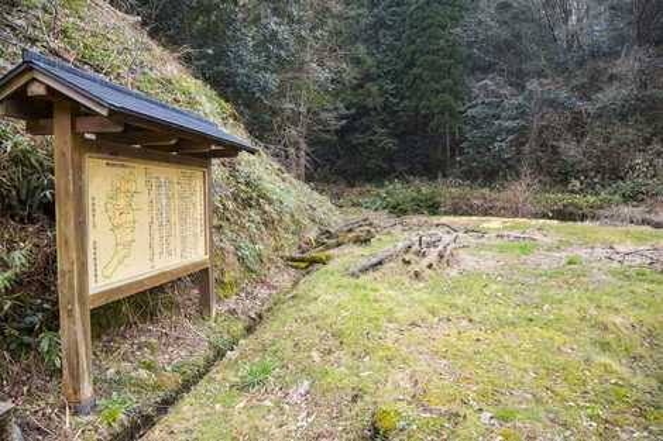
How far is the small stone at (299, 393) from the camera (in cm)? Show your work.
Opposite edges: (311, 381), (289, 402)
Physical span ≈ 23.3 cm
Span in pixels = √((311 − 289)² + (402 − 381)²) = 30 px
Focal length ≈ 420 px
Distance from the camera = focal length × physical span ÷ span in pixels = 420 × 23.3 ÷ 30 = 326.2 cm
